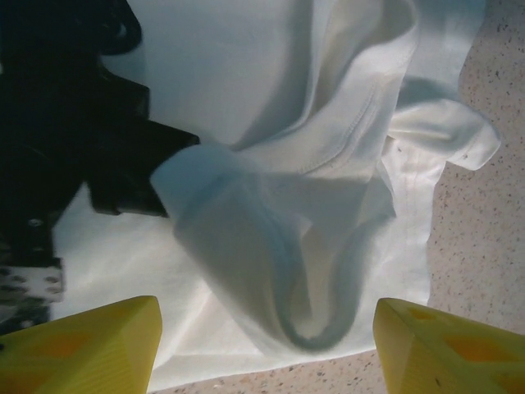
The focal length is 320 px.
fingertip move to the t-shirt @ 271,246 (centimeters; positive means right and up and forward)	(0.2, 0.6, 2.4)
